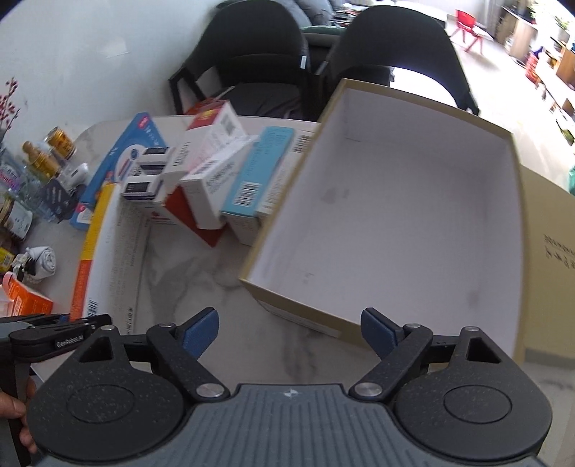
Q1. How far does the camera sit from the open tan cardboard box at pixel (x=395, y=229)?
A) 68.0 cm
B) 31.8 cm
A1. B

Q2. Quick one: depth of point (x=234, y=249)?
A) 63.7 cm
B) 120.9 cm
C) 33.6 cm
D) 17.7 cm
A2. C

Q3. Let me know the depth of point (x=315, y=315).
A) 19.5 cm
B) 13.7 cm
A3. A

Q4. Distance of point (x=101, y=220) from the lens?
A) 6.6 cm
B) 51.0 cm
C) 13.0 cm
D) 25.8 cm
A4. D

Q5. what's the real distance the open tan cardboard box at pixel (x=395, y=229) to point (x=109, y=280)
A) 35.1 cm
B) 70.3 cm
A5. A

